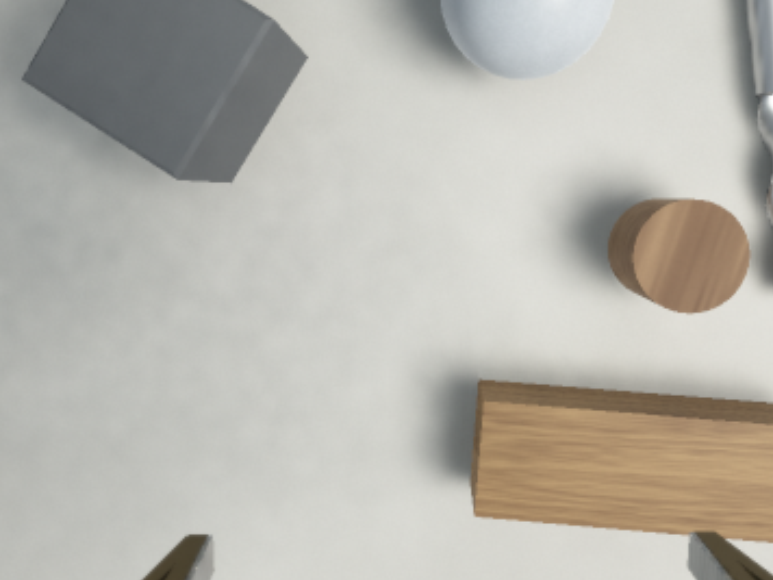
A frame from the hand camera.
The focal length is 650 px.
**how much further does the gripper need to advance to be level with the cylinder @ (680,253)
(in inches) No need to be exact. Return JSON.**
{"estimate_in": 2}

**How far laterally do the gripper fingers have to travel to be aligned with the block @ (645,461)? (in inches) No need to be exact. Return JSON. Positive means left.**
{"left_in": -2}

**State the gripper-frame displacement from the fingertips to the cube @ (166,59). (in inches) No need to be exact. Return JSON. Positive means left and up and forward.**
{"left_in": 2, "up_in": 4, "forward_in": 2}

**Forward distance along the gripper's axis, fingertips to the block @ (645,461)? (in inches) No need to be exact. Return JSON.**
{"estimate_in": 2}

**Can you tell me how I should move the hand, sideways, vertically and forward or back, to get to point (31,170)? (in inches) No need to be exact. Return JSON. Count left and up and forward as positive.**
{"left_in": 5, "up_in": 3, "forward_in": 4}

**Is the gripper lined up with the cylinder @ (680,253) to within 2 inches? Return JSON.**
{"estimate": false}

